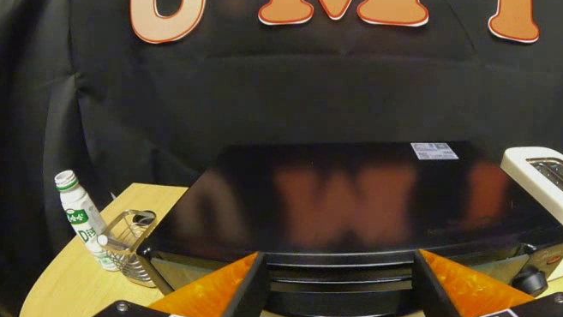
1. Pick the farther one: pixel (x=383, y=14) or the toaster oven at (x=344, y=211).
Pixel (x=383, y=14) sits farther back.
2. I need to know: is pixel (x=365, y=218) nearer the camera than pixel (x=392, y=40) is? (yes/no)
yes
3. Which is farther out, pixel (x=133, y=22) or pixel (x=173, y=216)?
Probably pixel (x=133, y=22).
